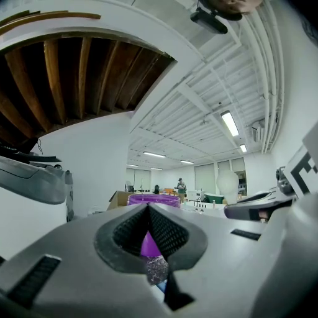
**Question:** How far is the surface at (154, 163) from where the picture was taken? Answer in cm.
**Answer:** 483 cm

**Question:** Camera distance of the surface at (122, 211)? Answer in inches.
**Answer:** 3 in

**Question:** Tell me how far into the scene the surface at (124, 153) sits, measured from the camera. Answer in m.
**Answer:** 1.62 m

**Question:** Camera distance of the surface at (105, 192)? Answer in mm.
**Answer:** 1284 mm

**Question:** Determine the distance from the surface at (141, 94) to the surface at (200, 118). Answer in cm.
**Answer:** 154 cm

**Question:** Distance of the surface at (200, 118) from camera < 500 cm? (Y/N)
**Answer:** Y

